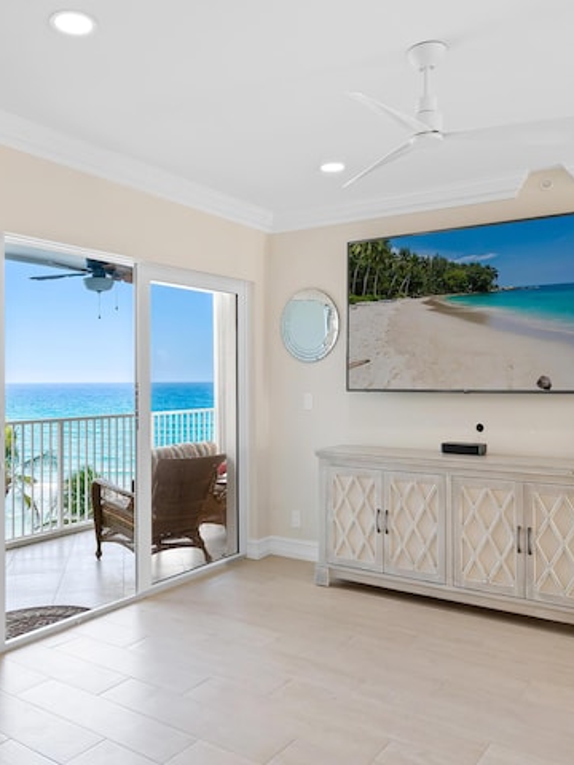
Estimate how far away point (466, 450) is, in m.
4.020
